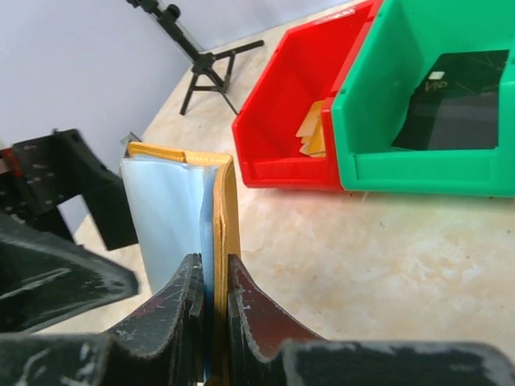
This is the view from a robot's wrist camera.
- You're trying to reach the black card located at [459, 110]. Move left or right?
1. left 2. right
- 2
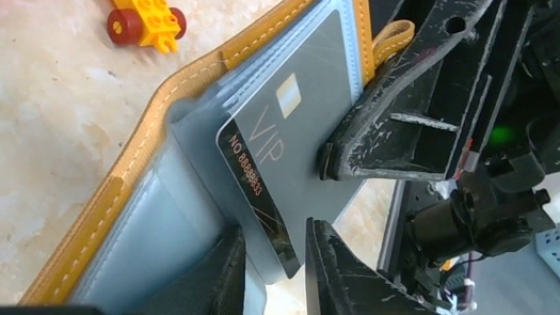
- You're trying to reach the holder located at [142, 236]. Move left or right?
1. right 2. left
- 2
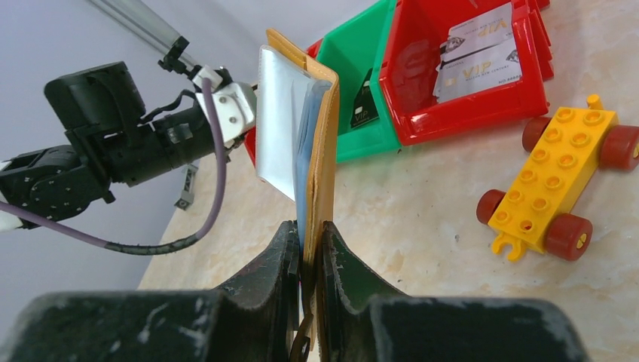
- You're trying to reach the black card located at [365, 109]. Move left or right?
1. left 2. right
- 2
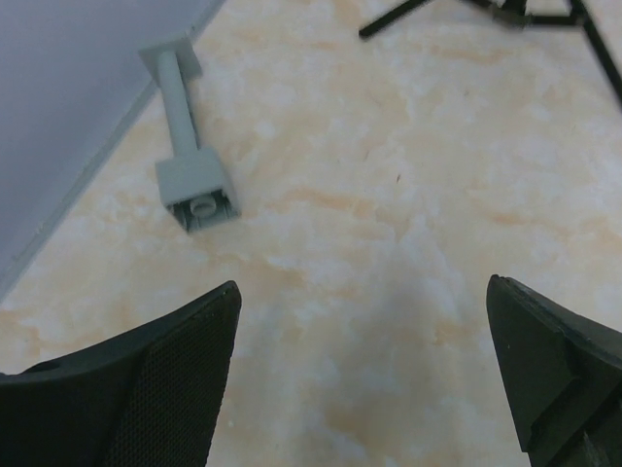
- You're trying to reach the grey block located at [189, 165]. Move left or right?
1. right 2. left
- 2
